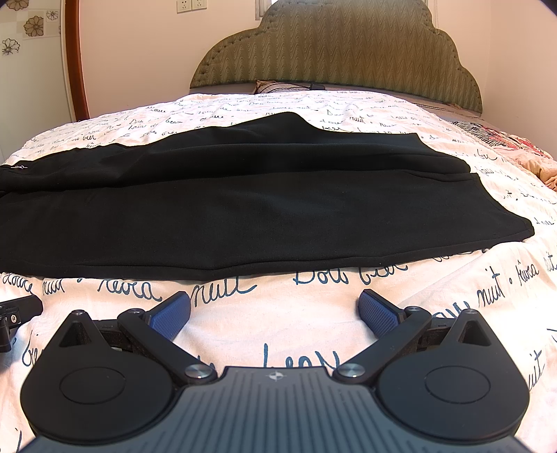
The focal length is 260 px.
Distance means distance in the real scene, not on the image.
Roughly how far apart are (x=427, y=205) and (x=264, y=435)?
0.740ft

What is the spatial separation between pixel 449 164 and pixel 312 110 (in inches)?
12.32

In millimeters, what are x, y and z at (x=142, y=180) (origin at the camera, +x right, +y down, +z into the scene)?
(-134, -53, 232)

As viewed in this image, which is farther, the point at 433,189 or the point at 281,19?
the point at 281,19

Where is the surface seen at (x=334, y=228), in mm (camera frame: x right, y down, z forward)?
(41, -4, 180)

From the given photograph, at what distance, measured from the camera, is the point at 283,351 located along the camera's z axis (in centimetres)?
11.5

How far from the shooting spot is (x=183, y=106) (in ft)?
1.844

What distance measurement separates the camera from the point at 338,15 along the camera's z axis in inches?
41.48

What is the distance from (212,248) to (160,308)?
0.071 meters

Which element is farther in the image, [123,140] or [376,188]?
[123,140]

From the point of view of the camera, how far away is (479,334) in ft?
0.219

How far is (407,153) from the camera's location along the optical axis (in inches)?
10.02

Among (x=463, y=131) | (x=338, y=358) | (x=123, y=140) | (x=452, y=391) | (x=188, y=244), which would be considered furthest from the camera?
(x=463, y=131)

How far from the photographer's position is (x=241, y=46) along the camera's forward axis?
3.741 ft

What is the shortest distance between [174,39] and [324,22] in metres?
0.851

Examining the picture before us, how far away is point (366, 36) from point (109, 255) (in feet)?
5.503

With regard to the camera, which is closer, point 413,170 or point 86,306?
point 86,306

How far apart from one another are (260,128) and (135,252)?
20.0cm

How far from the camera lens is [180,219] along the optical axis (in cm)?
18.8

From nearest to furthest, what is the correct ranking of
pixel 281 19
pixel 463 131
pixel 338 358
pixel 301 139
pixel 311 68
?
pixel 338 358, pixel 301 139, pixel 463 131, pixel 281 19, pixel 311 68

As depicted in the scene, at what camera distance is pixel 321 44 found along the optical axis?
116.9cm

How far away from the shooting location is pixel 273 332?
123 millimetres

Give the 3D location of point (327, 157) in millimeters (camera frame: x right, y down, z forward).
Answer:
(51, -76, 246)
